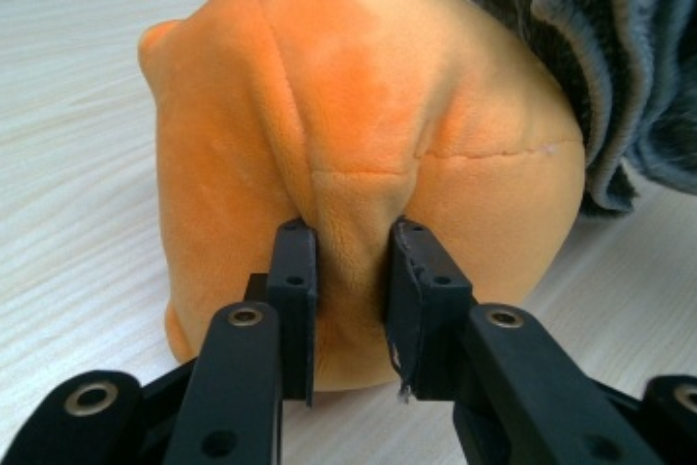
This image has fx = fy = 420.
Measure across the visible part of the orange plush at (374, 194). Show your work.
Physical size: about 12.6 cm
Endpoints: (161, 194), (581, 194)
Size in pixels = 581 - 161 = 420 px
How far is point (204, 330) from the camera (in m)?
0.116
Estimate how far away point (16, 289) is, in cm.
16.1
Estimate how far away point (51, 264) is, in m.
0.169
